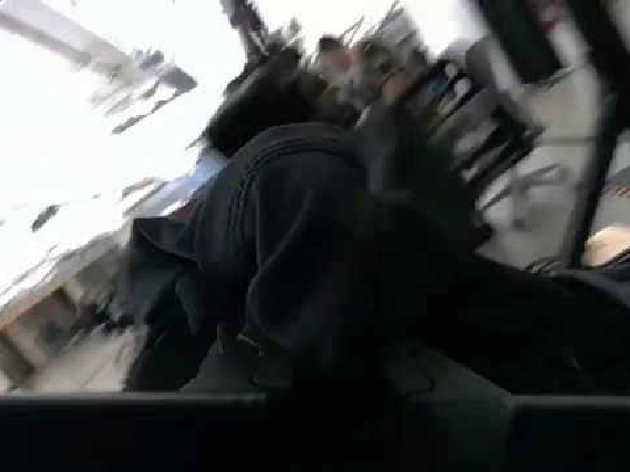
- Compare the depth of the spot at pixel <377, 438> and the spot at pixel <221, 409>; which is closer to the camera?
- the spot at pixel <221, 409>
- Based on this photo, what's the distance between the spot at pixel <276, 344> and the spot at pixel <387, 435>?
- approximately 24 millimeters
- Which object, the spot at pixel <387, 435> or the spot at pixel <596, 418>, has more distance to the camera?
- the spot at pixel <387, 435>
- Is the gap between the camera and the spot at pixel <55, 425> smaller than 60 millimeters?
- yes
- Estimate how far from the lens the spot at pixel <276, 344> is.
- approximately 74 millimeters
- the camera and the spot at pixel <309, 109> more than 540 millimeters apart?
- no
